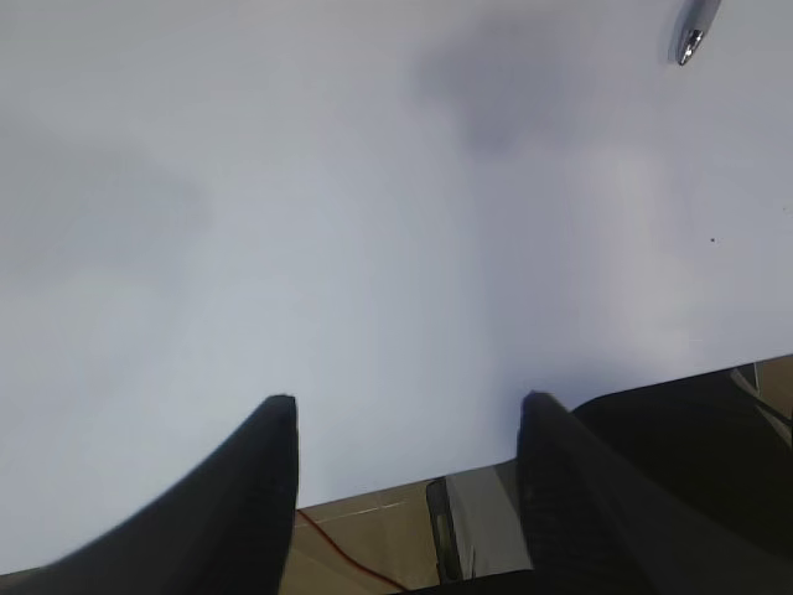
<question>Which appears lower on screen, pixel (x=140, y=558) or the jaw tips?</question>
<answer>Pixel (x=140, y=558) is lower in the image.</answer>
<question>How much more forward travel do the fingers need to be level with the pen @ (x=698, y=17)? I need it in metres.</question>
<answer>In the pointing direction, the distance still to close between the jaws and the pen @ (x=698, y=17) is 0.228m.</answer>
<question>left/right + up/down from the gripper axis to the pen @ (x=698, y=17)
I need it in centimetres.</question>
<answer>The alignment correction needed for the pen @ (x=698, y=17) in the gripper's frame is 14.5cm to the right and 8.3cm up.</answer>
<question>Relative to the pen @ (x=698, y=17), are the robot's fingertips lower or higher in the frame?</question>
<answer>The robot's fingertips are lower in the frame.</answer>
